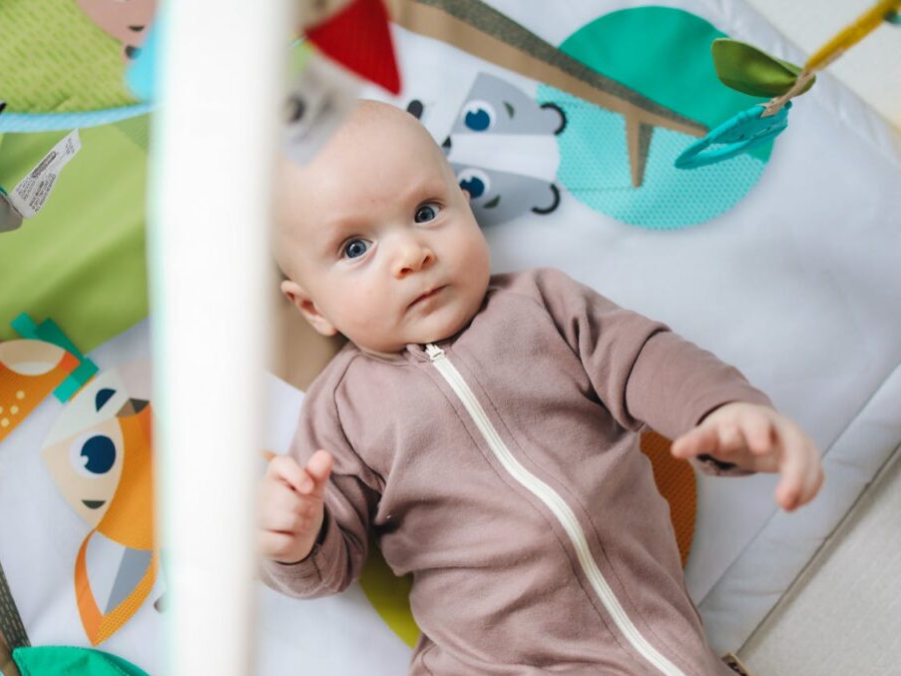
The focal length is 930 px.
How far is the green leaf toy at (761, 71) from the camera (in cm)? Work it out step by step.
Edges: (711, 47), (794, 84)
Actual size ~ 6.7 cm
Size in the image = sqrt((794 - 711)**2 + (84 - 47)**2) = 91 px
Depth = focal length * actual size / size in the image = 930 * 6.7 / 91 = 68.5 cm
